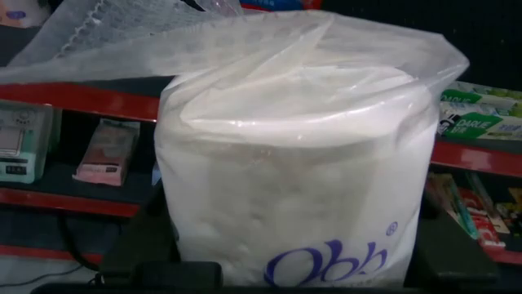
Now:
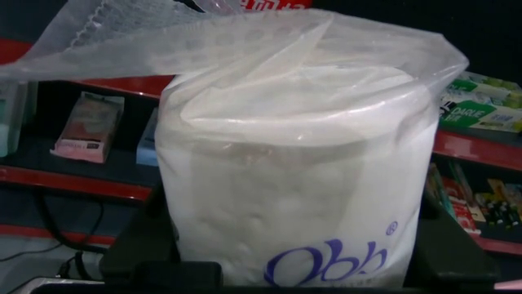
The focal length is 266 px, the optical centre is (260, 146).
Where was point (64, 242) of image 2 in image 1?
[85, 264]
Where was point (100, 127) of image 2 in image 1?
[118, 152]
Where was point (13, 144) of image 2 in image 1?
[39, 171]
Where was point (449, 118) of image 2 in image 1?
[454, 130]
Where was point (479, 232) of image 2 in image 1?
[504, 244]
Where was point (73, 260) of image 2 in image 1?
[93, 281]
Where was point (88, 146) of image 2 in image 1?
[107, 170]
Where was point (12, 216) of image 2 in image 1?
[36, 239]
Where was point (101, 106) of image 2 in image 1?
[118, 131]
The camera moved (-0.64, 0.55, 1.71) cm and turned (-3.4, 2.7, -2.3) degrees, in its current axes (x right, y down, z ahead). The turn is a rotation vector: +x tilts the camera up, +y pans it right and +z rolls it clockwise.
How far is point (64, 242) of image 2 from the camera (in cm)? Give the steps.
Match in image 1: (85, 264)
Lens distortion: small
With the camera's turn undone = (85, 264) rotated by (3.4, -2.7, 2.3) degrees = (67, 242)
Parallax in x = 67 - 64 = 3 px, too small to triangulate
Estimated depth ≈ 94.3 cm
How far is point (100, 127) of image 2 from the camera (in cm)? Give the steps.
Match in image 1: (118, 152)
Lens distortion: small
With the camera's turn undone = (118, 152) rotated by (3.4, -2.7, 2.3) degrees = (101, 130)
Parallax in y = 130 - 127 = 3 px, too small to triangulate
Estimated depth ≈ 71.9 cm
